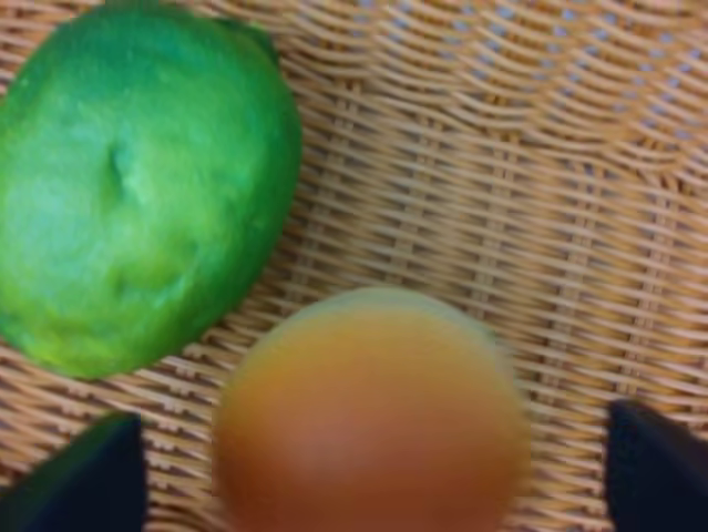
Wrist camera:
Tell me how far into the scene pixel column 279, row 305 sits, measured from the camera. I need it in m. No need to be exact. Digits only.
0.19
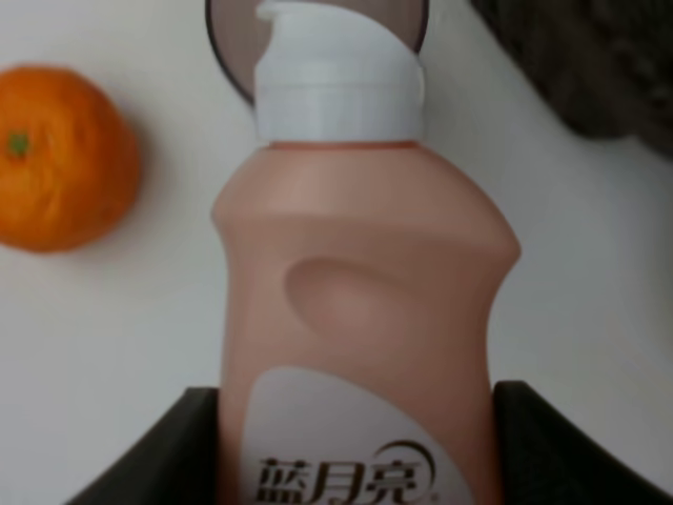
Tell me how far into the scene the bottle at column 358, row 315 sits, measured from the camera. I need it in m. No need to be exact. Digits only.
0.09
